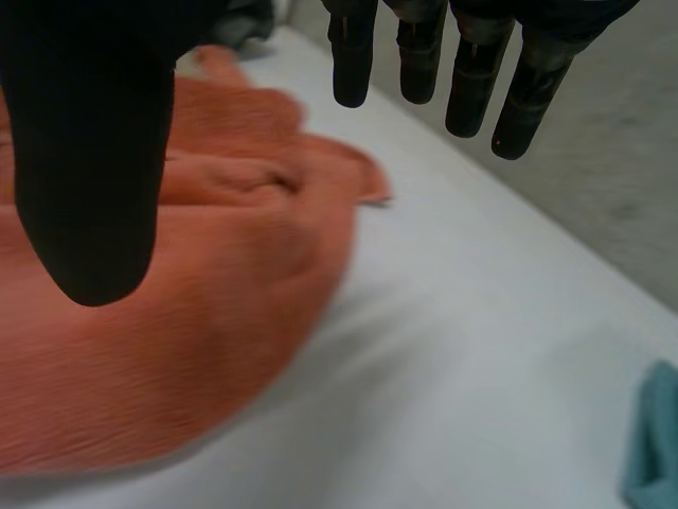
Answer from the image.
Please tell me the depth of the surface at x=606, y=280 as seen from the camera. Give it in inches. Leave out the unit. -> 21.6
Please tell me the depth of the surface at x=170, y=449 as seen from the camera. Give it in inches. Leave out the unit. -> 6.8
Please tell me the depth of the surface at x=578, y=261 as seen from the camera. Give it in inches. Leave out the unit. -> 22.0
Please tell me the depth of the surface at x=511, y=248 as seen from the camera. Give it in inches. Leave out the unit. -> 19.1
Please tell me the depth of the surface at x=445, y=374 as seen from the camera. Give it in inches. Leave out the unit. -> 10.9
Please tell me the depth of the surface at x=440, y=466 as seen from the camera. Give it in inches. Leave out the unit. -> 8.7
